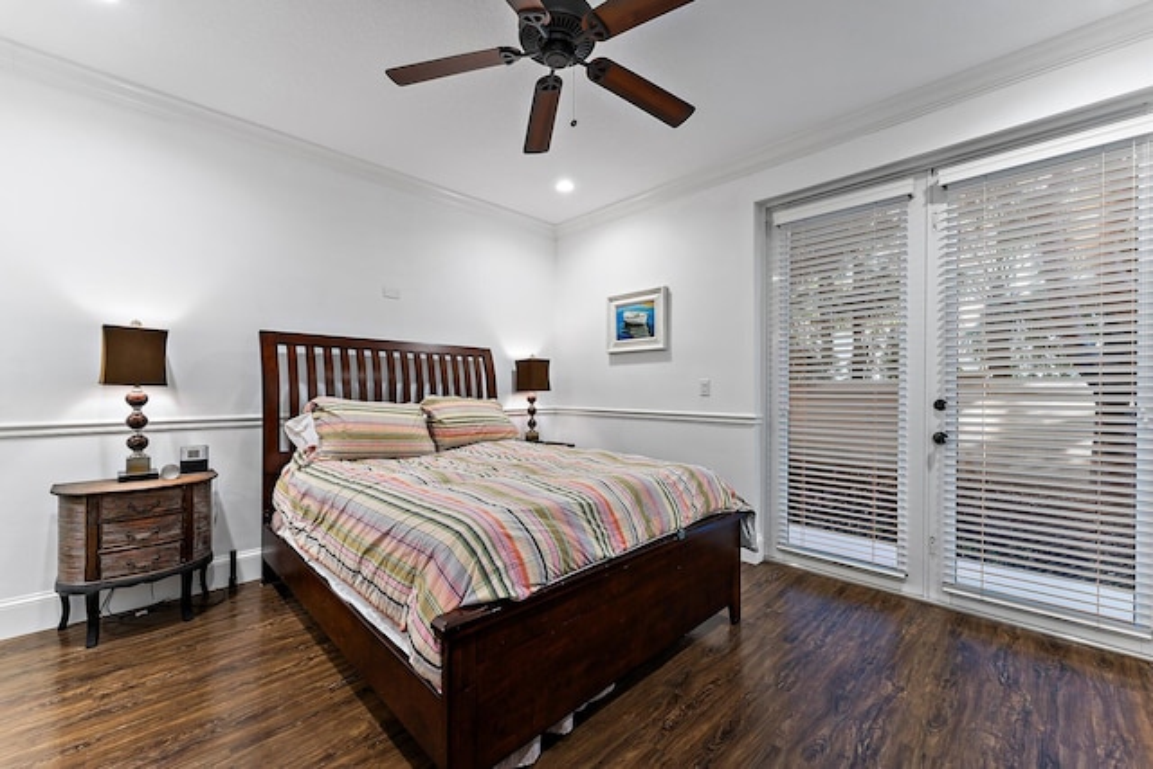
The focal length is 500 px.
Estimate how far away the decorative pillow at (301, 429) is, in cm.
295.9
